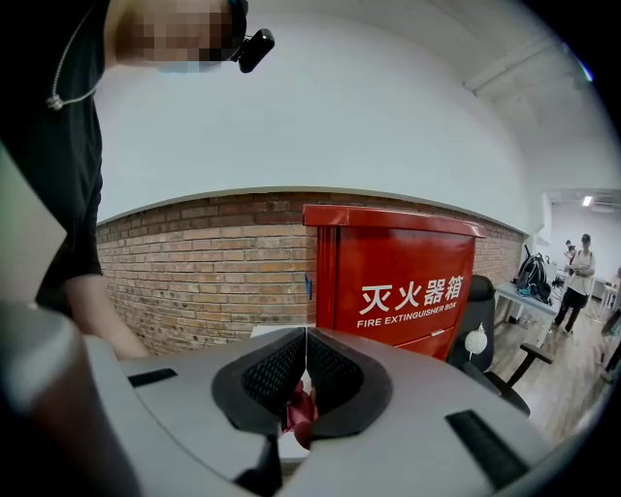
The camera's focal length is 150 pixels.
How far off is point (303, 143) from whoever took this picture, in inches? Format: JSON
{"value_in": 20.0}
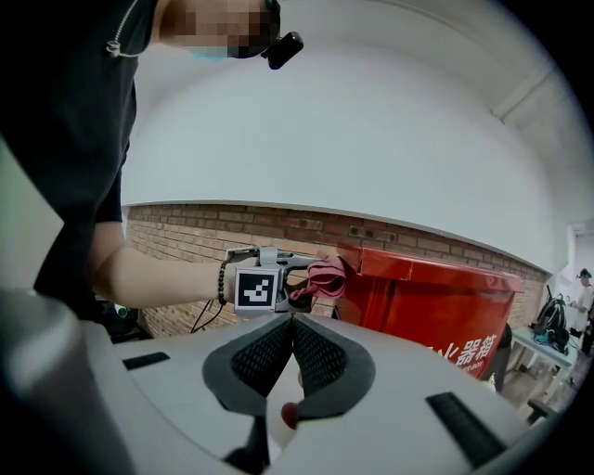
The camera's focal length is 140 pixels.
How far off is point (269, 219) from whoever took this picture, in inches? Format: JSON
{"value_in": 27.6}
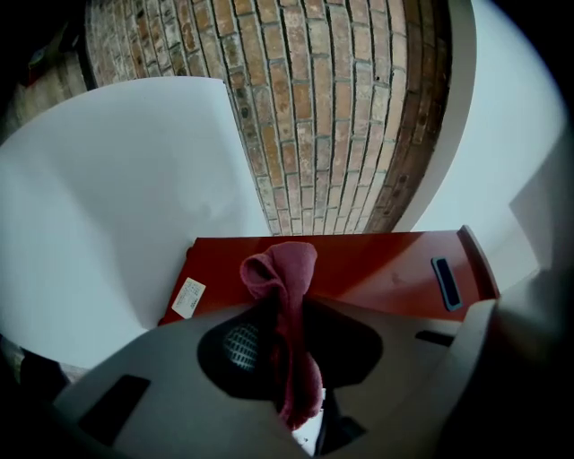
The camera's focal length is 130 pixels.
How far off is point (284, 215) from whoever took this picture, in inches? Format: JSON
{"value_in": 26.1}
